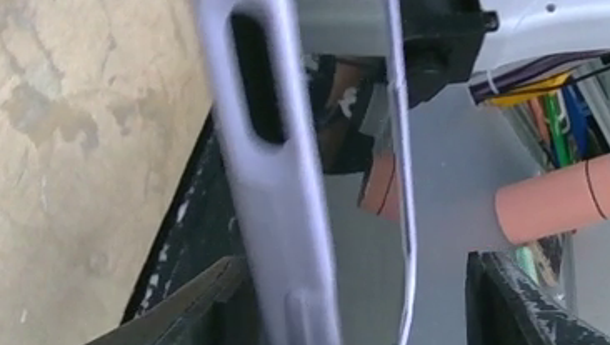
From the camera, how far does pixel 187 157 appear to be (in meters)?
0.42

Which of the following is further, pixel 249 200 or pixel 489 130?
pixel 489 130

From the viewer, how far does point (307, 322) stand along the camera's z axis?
10.4cm

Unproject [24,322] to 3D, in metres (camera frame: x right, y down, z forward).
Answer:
(-0.113, 0.061, 0.311)

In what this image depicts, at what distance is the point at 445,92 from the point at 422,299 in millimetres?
255

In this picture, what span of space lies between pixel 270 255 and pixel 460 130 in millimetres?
659

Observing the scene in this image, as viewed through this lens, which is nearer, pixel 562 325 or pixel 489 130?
pixel 562 325

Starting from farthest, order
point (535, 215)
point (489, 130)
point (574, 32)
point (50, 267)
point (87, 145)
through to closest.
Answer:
point (489, 130), point (535, 215), point (574, 32), point (87, 145), point (50, 267)

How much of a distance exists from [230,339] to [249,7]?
5.9cm

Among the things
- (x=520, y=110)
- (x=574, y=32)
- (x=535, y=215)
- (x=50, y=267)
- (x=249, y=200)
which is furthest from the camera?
(x=520, y=110)

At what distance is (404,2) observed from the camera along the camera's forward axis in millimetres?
405

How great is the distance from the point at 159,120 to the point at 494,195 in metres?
0.46

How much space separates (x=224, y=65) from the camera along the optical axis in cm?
8.5

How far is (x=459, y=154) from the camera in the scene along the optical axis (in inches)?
28.19

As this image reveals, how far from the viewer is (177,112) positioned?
42.1 cm

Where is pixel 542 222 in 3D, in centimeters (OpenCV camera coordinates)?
(25.0, 5.2, 72.8)

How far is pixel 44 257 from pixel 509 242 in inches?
21.34

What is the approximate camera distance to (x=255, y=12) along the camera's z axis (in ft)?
0.27

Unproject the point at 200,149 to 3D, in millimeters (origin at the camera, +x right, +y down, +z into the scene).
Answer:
(-59, -14, 429)

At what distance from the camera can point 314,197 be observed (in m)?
0.09

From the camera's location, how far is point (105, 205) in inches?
14.26

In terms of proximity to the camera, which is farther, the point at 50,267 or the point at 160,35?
the point at 160,35

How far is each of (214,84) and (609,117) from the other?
1.36m
